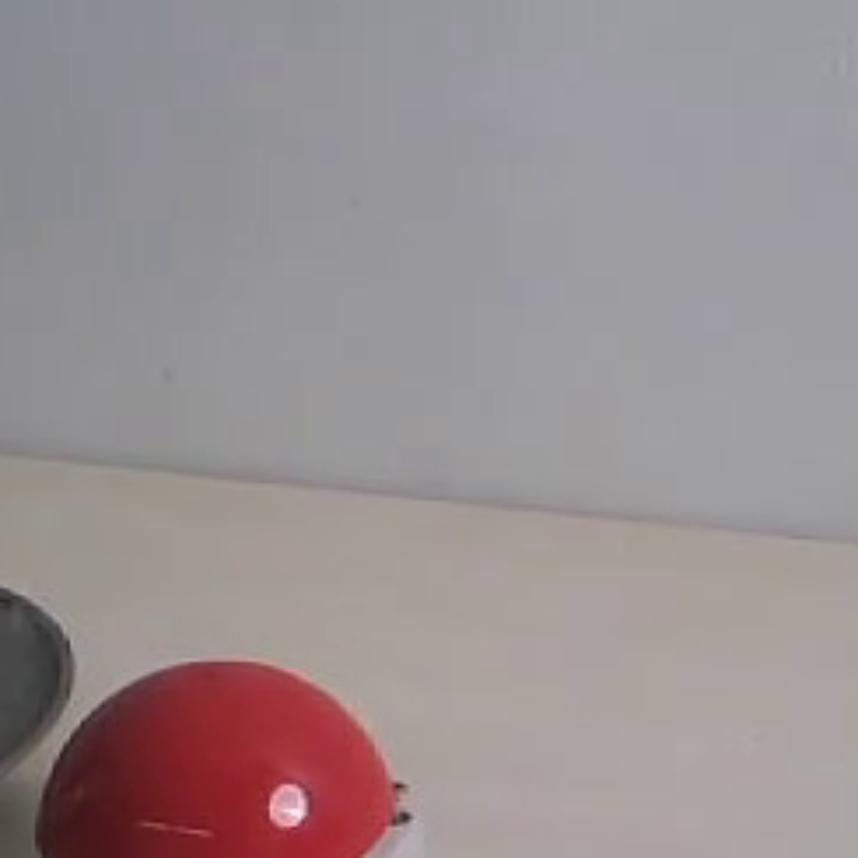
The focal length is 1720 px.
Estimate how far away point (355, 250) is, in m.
0.69
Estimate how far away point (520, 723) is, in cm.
56.3
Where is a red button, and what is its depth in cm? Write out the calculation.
Pixel: (222, 782)
Endpoints: (47, 786), (390, 786)
Apparent span = 390 - 47 = 343 px
Physical span ≈ 8.5 cm
Distance from the camera = focal length × physical span / apparent span = 1720 × 8.5 / 343 = 42.6 cm
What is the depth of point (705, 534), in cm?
69.6
